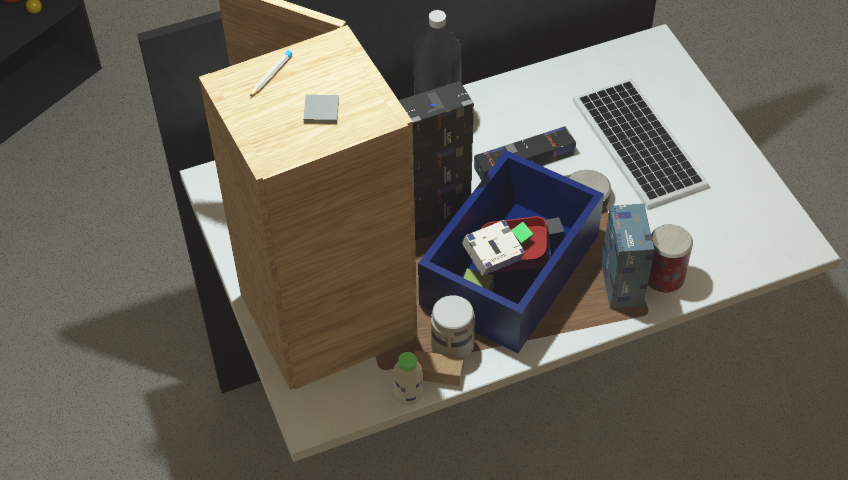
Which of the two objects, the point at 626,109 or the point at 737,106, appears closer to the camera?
the point at 626,109

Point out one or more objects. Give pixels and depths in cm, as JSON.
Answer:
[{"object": "keyboard", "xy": [640, 143], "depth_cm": 267.9}, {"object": "box", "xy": [493, 247], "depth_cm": 240.1}]

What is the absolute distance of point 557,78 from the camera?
2.81 m

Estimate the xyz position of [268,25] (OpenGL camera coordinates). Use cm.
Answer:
(-24.3, 33.6, -219.7)

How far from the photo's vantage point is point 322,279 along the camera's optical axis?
217.2 cm

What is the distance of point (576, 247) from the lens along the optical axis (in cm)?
245.4

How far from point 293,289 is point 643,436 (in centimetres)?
142.6

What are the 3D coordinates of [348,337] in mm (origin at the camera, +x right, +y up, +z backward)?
(-125, -162, -2325)

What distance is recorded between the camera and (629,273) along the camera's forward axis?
7.820ft

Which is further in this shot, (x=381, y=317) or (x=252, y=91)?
(x=381, y=317)

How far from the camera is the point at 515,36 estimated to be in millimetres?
2853

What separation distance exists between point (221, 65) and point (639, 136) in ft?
2.63

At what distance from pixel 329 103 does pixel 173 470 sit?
153.2 cm

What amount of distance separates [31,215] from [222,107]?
1.90 metres

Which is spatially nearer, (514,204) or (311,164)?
(311,164)

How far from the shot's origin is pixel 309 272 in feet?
7.03

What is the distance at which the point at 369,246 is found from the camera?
2166mm

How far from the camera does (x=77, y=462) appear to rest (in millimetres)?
3295
